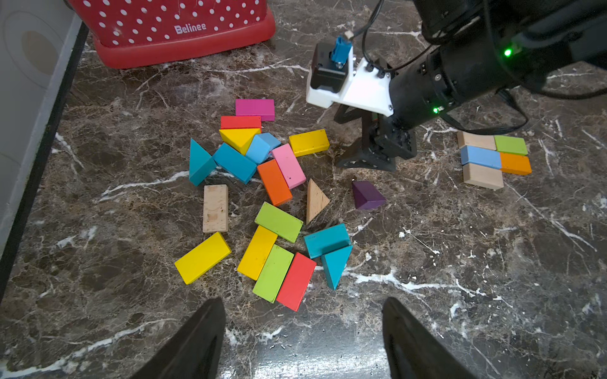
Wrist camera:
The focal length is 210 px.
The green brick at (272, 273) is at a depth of 0.27m.
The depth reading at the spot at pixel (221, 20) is 0.32m.
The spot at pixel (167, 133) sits 0.32m from the camera.
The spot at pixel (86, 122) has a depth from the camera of 0.31m.
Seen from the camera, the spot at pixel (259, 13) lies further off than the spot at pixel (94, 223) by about 0.06m.
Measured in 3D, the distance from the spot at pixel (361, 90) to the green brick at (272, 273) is 0.22m.
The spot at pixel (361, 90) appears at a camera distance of 0.21m.
